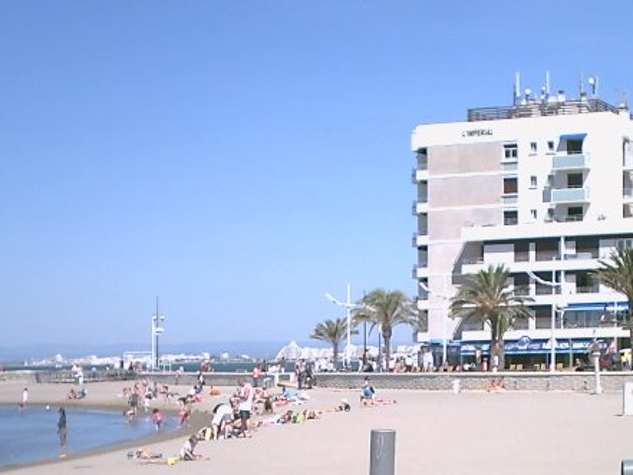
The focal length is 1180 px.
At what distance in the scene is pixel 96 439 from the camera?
49.6m

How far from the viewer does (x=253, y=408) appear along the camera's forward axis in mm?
49010

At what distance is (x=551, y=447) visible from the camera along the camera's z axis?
29044 mm

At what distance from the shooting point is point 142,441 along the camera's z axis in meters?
45.3

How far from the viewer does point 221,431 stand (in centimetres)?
3734

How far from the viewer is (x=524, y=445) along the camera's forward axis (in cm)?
2984

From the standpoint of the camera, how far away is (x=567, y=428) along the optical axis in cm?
3496

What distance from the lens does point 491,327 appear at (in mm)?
79279

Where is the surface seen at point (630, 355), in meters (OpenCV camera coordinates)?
(18.61, 6.97, 68.71)

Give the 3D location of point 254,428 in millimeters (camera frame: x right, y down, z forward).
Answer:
(-2171, 6734, 41181)

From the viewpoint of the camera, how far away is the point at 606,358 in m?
77.1

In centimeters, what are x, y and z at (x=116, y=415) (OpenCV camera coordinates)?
(-1237, 1108, 7297)
